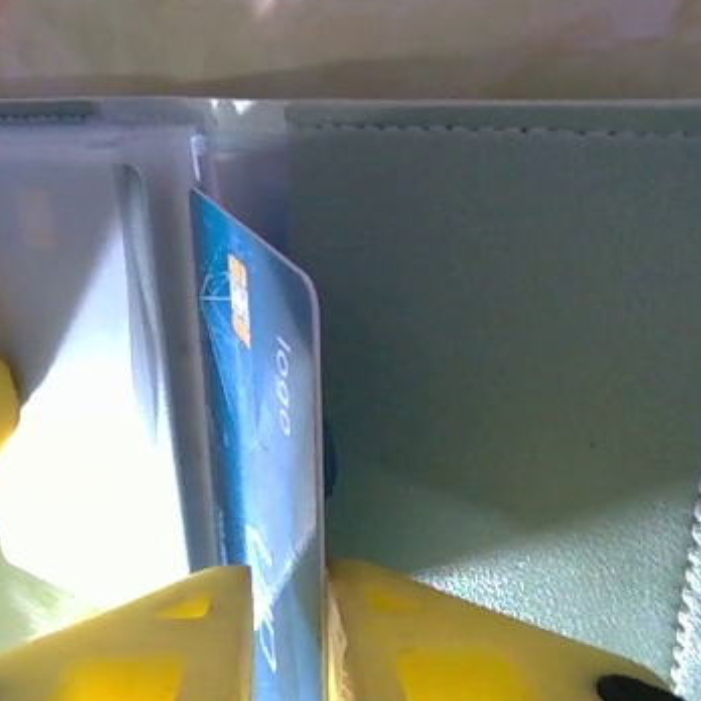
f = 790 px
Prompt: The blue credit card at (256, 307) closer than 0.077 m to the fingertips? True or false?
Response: true

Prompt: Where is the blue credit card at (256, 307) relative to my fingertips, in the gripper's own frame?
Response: left: 0.004 m / up: 0.028 m / forward: 0.021 m

